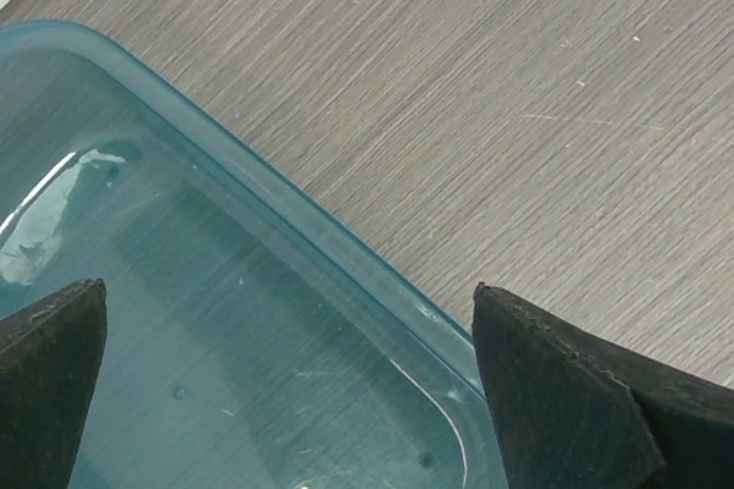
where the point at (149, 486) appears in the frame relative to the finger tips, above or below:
below
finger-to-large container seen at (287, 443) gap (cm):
19.8
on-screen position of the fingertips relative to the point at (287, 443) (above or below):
above
